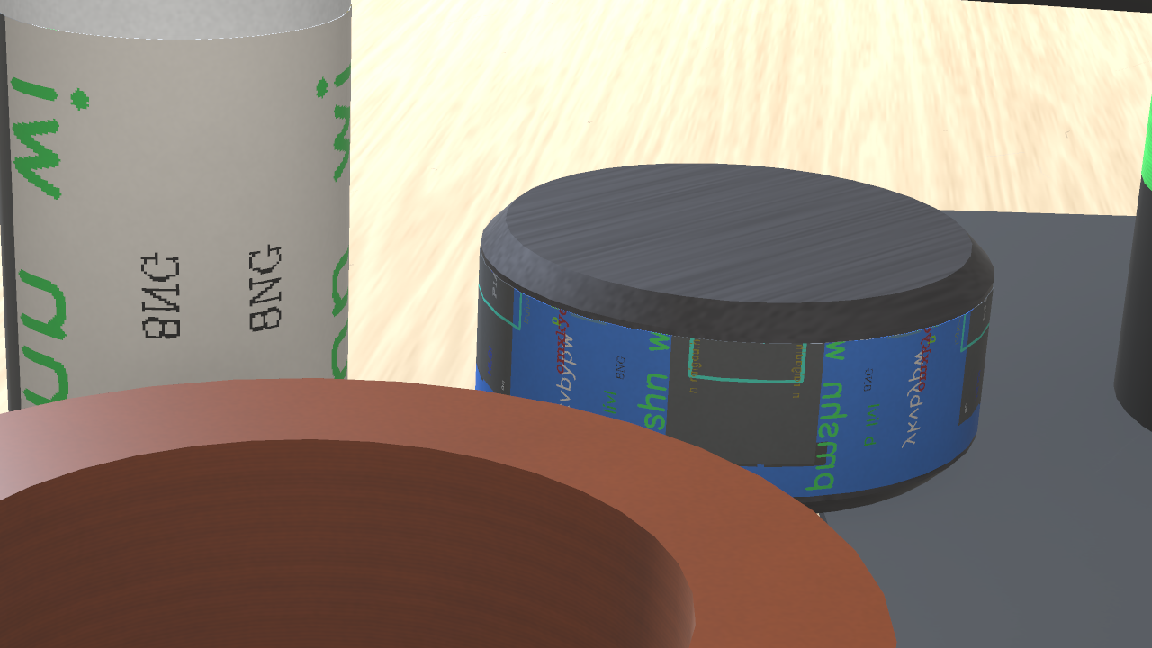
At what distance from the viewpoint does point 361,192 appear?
51.3cm

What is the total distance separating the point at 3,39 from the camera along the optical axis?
0.277 metres

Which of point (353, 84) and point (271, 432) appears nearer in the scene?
point (271, 432)

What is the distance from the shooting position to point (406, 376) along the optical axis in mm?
405

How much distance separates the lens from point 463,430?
0.257 metres

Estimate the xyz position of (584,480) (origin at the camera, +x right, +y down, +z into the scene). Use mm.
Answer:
(1, 17, 245)

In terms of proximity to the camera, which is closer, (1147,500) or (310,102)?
(310,102)

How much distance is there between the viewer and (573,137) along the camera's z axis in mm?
567

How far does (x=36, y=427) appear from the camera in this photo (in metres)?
0.252

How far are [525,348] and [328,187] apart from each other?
74 millimetres

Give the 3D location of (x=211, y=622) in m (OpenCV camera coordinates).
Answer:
(-0.042, 0.034, 0.257)

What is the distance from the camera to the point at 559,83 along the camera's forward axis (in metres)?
0.620

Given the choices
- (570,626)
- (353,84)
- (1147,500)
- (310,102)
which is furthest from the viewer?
(353,84)

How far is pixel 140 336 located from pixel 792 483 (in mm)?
110

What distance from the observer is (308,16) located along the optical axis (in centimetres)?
27.5

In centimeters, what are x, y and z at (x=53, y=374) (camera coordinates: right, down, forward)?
(-6.6, 0.6, 28.5)

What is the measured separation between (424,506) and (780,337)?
0.096m

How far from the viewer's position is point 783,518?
23.8cm

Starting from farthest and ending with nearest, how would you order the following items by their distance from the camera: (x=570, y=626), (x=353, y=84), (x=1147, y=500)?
(x=353, y=84) → (x=1147, y=500) → (x=570, y=626)

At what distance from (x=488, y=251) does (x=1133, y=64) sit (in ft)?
1.195

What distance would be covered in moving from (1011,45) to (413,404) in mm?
465

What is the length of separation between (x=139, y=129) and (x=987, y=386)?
0.622 ft
